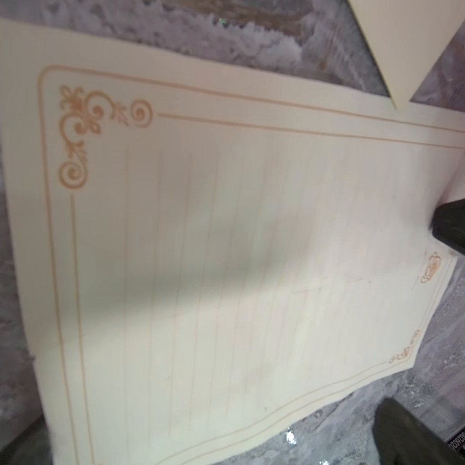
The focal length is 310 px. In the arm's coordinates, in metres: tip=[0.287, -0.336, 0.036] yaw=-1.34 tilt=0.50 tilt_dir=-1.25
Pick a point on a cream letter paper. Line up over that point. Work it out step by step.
Cream letter paper: pixel (233, 267)
Going straight down, the gripper lands at: (195, 362)
Offset right in the picture ≈ 0.015 m
Offset up in the picture ≈ 0.033 m
Picture right, in the arm's axes = (cos(yaw), sin(yaw)) = (cos(-1.34), sin(-1.34)) = (0.229, -0.973)
Picture up, in the arm's axes = (-sin(yaw), cos(yaw)) = (0.973, 0.229)
Move = offset right × picture right + offset up × picture up = 0.015 × (0.229, -0.973) + 0.033 × (0.973, 0.229) = (0.036, -0.007) m
Goal = tip + move = (0.287, -0.336) + (0.036, -0.007) = (0.323, -0.343) m
Distance to move = √(0.036² + (-0.007)²) = 0.037 m
Lined up to begin with (within 0.02 m)? 0.037 ≥ 0.02, so no
